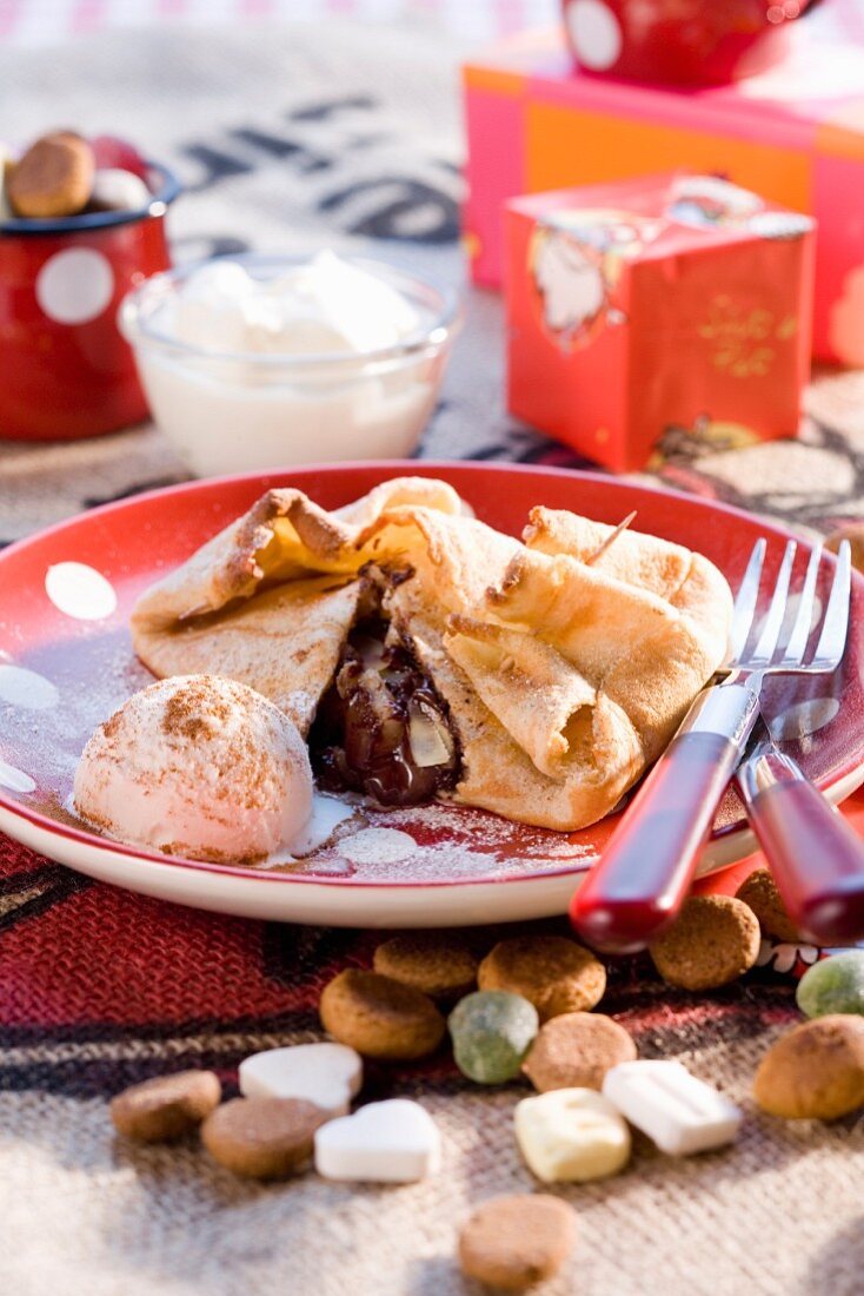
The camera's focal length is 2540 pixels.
### How far away does the orange gift box @ x=656, y=315 sit from the point where this was shot, in centimeters? Leave out the unit.
90.6

### Report the depth value at the glass bowl. Answer in centimeters. Leave out the unit.
89.1

### the white candy cube @ x=671, y=1105 how wide
Answer in centimeters. Leave out the unit.
1.8

### Okay, and how long is the white candy cube @ x=671, y=1105, in centimeters? Leave out the unit.
3.3

### Width of the orange gift box @ x=656, y=315 please. Answer in centimeters. Leave out the unit.
10.5

### Bigger object, the glass bowl or the pancake with chocolate filling @ x=449, y=645? answer pls
pancake with chocolate filling

